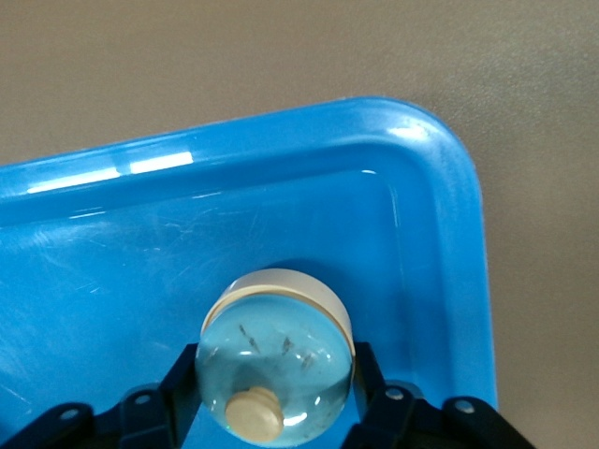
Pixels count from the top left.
The camera's distance to the tray floor seen at 112,271 comes out to 6.7 inches.
Depth-wise, point 410,251 exceeds the blue bell seen at 276,369 by 1.2 inches.
Point 501,40 is at a depth of 5.3 inches.
The camera sees point 447,66 at a depth of 5.4 inches.
Point 417,318 and point 345,387 differ in depth, and the closer of them is point 345,387.
